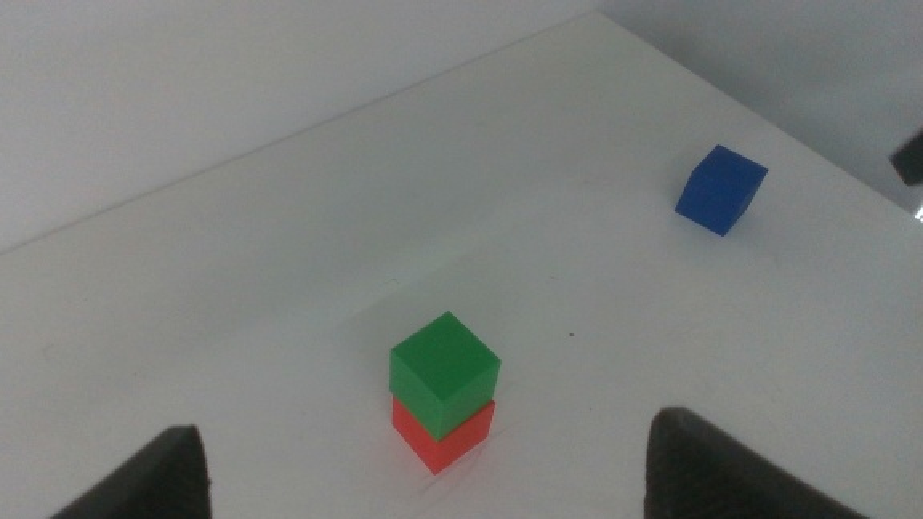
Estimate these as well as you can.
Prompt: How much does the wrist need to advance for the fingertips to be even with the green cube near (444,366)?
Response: 0.300 m.

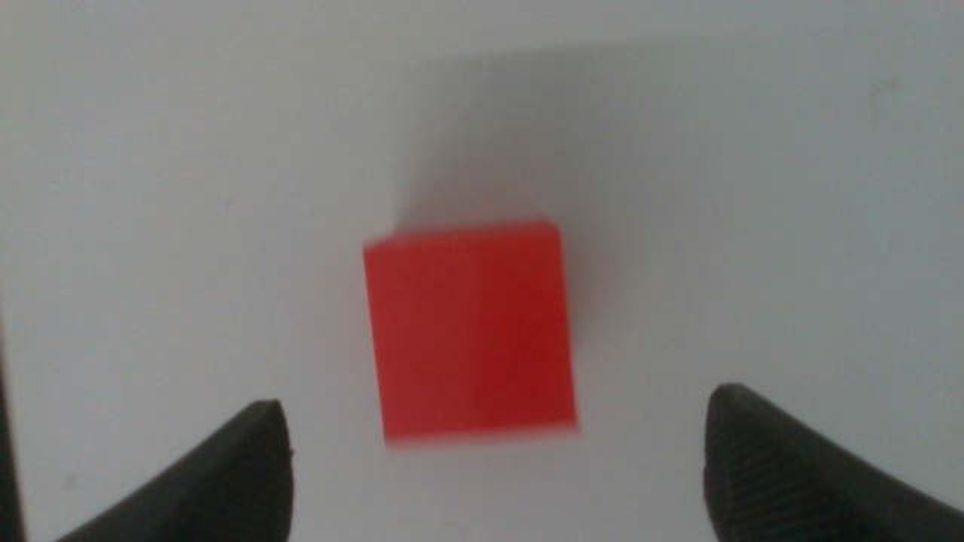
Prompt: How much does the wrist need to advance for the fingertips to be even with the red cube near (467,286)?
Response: 0.053 m.

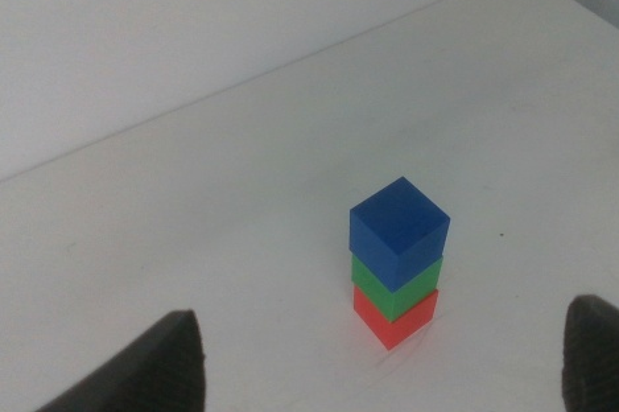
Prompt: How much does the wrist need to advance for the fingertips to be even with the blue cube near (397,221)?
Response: 0.278 m.

